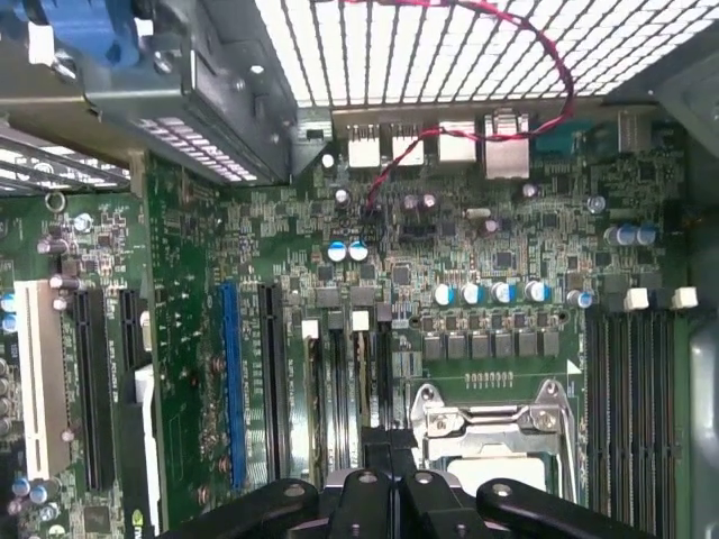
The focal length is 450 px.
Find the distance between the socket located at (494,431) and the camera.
19.4 centimeters.
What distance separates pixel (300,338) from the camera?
19.9 centimeters.
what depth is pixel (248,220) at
19.8 centimeters.
